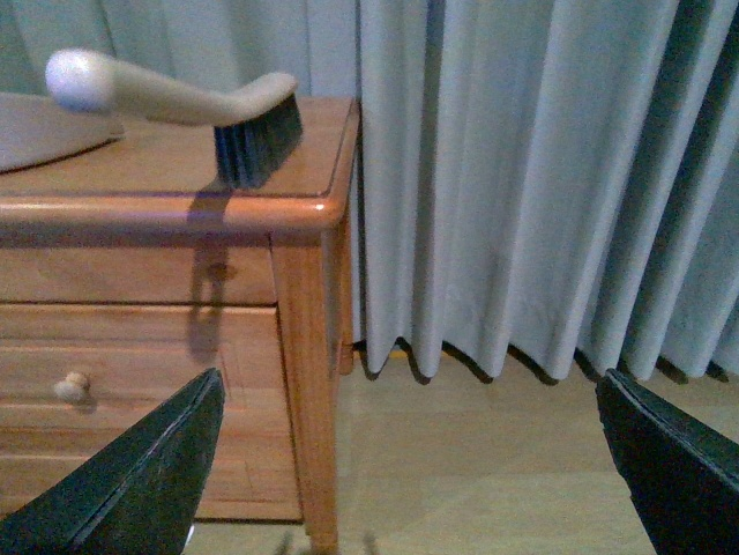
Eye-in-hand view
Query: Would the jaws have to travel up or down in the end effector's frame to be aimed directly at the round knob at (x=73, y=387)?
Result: down
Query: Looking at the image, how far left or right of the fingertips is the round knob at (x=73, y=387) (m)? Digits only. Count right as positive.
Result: -0.28
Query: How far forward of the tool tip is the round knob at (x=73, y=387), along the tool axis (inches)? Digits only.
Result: 9
